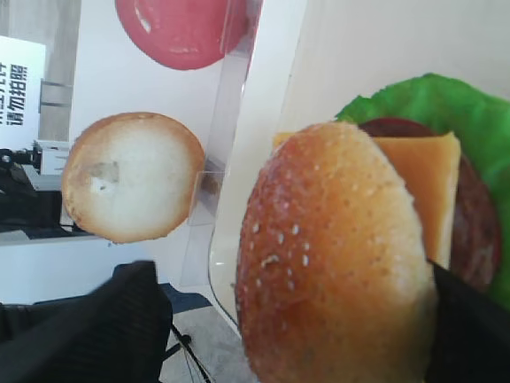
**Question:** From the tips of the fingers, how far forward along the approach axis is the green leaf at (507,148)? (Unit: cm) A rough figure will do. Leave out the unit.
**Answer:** 3

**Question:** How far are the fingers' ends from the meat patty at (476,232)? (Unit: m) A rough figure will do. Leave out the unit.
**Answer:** 0.06

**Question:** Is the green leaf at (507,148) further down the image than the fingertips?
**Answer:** no

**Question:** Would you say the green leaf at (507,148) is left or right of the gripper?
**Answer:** right

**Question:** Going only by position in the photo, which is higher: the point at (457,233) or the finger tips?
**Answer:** the point at (457,233)

